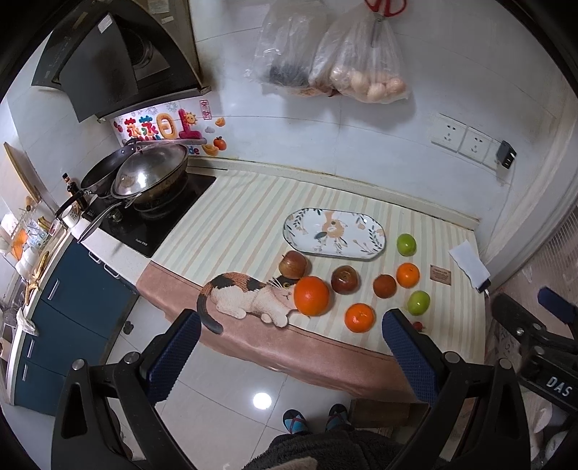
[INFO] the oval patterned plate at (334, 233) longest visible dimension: 28.5 centimetres
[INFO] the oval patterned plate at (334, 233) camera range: 60.6 centimetres
